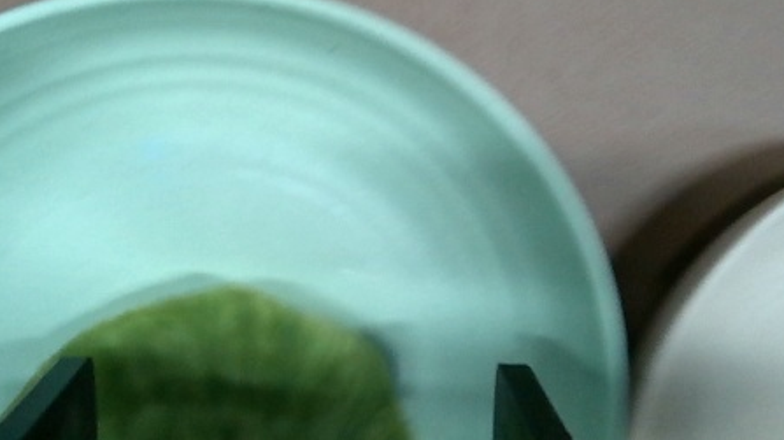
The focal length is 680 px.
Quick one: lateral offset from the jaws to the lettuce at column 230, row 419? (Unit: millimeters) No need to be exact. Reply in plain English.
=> About 15 mm left, I think.
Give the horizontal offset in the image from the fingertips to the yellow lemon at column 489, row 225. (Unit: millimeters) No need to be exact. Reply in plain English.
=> The camera can't see the yellow lemon from here.
